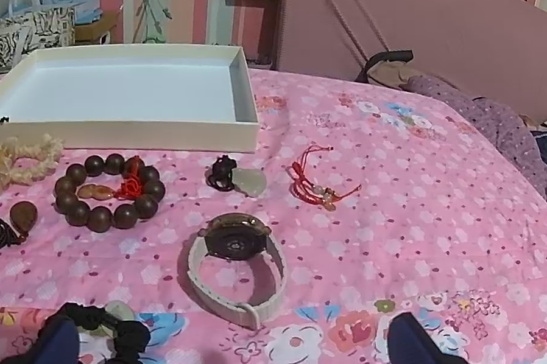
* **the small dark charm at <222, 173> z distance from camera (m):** 0.327
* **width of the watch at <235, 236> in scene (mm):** 70
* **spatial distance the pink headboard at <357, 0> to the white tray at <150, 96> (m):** 0.940
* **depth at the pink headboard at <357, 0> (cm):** 104.0
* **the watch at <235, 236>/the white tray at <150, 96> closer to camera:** watch
